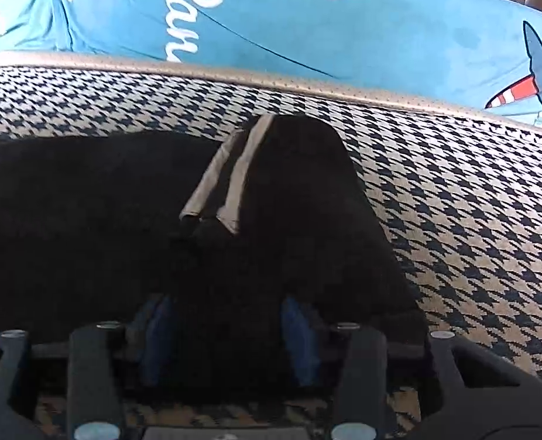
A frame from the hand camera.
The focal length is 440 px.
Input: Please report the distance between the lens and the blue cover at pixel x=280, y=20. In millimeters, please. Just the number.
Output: 460
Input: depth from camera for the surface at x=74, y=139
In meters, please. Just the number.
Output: 0.281
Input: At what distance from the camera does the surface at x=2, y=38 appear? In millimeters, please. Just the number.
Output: 450
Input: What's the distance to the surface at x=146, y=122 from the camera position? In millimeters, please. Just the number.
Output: 349
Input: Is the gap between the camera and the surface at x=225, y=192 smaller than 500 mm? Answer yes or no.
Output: yes
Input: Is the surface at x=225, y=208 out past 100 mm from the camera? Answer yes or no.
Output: yes
